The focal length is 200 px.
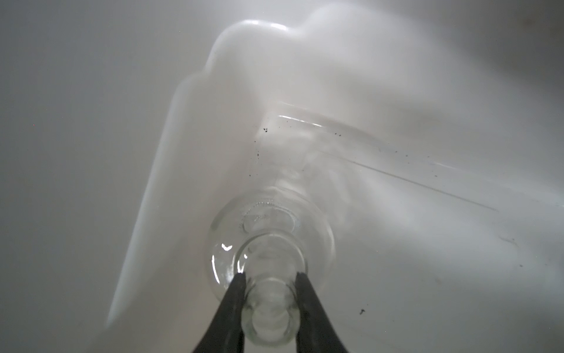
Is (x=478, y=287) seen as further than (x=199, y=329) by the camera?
No

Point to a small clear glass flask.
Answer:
(268,226)

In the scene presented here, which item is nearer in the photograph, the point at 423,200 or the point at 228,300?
the point at 228,300

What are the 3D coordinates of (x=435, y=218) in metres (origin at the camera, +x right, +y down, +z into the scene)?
(0.145, 0.038, 0.174)

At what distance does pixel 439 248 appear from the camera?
173 millimetres

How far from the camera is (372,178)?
0.181 m

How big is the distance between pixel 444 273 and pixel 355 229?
0.081m

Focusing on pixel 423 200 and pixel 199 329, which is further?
pixel 199 329

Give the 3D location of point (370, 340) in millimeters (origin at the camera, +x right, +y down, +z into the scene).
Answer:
(91, 144, 181)

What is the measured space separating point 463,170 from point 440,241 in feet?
0.200

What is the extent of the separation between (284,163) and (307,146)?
28mm

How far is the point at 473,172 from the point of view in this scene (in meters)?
0.170

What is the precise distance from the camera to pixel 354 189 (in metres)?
0.184

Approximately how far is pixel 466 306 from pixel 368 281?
0.080 meters

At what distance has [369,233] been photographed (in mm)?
182

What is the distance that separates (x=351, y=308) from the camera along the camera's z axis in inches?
7.24

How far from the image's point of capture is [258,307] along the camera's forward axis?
79 mm

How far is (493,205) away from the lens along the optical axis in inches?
6.59
